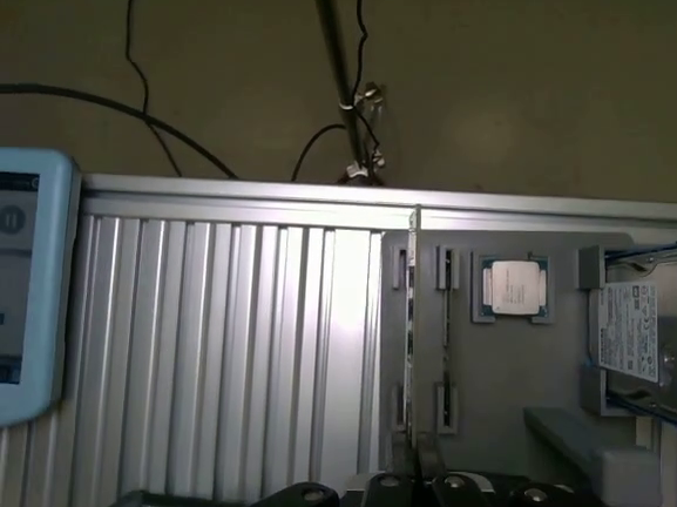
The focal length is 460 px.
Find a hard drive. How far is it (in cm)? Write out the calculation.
Location: (669, 338)
Edges: (670, 248), (670, 420)
Apparent size = 420 − 248 = 172 px
True size ≈ 9.9 cm
Distance = focal length × true size / apparent size = 460 × 9.9 / 172 = 26.5 cm
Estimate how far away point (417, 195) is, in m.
0.389
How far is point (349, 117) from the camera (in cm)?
61.1
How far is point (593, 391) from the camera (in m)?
0.344
